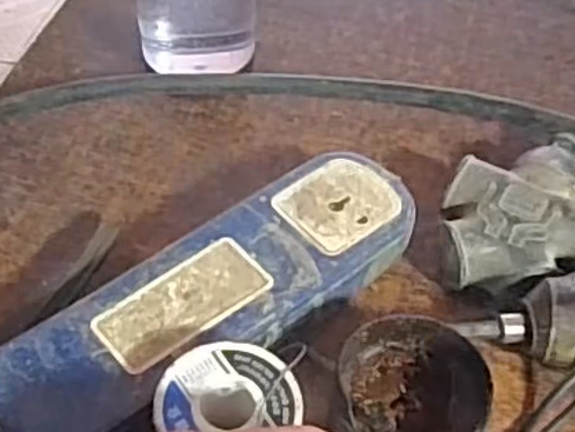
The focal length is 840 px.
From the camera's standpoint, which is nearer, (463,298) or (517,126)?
(463,298)

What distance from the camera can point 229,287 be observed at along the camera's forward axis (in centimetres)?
35.0

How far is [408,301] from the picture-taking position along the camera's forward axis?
386 mm

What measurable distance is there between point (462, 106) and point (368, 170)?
0.268 feet

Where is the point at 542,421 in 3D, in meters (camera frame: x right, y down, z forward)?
(0.101, 0.082, 0.344)

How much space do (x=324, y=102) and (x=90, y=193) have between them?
0.14 meters

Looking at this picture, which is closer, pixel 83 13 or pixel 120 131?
pixel 120 131

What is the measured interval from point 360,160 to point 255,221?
0.204 ft

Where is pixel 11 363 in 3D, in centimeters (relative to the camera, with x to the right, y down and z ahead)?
(-10.8, 5.8, 32.0)

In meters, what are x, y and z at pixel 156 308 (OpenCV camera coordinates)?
(-0.054, 0.038, 0.341)

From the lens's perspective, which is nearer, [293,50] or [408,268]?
[408,268]

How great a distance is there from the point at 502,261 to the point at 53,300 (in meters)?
0.20

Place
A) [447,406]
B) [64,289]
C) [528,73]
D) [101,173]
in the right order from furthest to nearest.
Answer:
[528,73], [101,173], [64,289], [447,406]

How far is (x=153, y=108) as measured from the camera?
46.5 centimetres

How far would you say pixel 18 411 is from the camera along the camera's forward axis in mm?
308

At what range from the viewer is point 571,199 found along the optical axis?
1.284 ft

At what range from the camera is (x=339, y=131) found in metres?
0.46

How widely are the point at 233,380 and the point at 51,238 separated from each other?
14.7cm

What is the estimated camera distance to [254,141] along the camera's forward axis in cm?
45.2

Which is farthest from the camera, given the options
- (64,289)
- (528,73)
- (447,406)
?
(528,73)

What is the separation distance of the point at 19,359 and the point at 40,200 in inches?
4.63

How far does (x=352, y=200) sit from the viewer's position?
382 millimetres

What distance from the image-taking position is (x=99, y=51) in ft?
1.64
